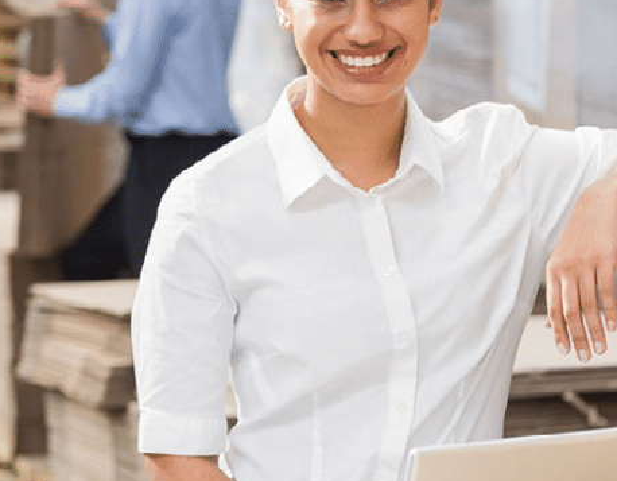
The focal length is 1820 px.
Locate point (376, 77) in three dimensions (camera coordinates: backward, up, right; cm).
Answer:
(-184, 16, 7)

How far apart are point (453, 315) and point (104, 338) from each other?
1894 millimetres

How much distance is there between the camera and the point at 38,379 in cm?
385

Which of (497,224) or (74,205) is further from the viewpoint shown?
(74,205)

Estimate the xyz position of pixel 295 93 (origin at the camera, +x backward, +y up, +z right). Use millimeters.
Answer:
(-1976, 159, -14)

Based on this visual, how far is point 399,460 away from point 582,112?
5.60ft

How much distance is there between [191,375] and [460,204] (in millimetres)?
334

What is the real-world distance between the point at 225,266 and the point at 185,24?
9.91 feet

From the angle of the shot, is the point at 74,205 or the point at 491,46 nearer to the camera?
the point at 491,46

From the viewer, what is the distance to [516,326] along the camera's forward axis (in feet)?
6.48

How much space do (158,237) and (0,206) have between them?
445cm

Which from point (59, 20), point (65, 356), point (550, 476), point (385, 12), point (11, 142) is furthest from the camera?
point (11, 142)

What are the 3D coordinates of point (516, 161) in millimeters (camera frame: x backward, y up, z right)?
(-1990, 86, 225)

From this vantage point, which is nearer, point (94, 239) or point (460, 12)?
point (460, 12)

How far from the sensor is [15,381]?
5317mm

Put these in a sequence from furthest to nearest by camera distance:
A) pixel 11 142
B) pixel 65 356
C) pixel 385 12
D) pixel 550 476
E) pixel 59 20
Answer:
1. pixel 11 142
2. pixel 59 20
3. pixel 65 356
4. pixel 385 12
5. pixel 550 476

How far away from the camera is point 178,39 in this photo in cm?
482

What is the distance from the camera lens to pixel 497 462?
1473mm

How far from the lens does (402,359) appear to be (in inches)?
73.3

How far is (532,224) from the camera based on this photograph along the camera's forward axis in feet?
6.53

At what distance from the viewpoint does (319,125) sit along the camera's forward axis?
1.92m

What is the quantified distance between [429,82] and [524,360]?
4.45 ft

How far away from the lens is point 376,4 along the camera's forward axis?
1.81 m
